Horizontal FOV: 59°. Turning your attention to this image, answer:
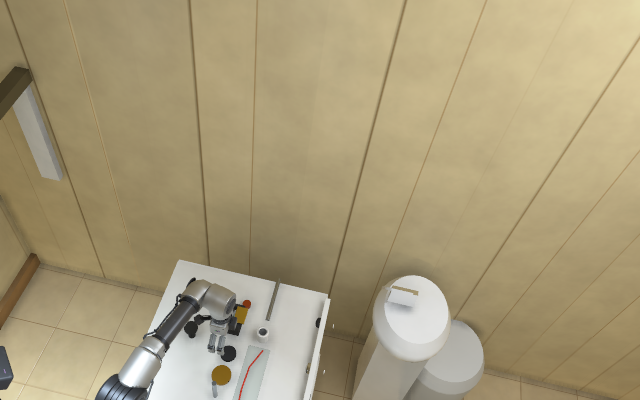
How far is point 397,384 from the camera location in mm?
2570

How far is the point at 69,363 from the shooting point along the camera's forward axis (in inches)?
109.95

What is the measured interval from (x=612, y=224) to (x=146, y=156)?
173.2 cm

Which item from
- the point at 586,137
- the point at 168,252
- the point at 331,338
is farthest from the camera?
the point at 331,338

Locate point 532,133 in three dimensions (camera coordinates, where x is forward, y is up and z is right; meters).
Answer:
(1.758, 0.205, 0.655)

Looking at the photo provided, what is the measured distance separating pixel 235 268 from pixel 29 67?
49.36 inches

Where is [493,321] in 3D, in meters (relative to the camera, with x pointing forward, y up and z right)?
(2.648, -0.564, 0.805)

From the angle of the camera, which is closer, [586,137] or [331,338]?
[586,137]

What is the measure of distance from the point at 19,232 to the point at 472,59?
7.869 feet

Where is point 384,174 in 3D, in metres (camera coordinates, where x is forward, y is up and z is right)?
(2.031, 0.091, 0.230)

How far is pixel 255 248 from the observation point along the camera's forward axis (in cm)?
257.1

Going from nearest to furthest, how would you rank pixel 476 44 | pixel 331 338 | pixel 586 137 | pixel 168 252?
pixel 476 44 → pixel 586 137 → pixel 168 252 → pixel 331 338

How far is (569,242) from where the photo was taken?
2.115 m

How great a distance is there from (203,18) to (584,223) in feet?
4.792

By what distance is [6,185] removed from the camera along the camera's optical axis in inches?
101.55

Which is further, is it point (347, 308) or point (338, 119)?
point (347, 308)

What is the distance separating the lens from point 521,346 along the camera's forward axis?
109.19 inches

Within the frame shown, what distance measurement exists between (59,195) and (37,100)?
0.591 m

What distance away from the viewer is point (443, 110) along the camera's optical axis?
1758 mm

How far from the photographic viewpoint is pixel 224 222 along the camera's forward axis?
2.461 metres

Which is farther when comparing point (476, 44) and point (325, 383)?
point (325, 383)

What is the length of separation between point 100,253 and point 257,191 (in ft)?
3.683

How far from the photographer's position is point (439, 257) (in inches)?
92.41
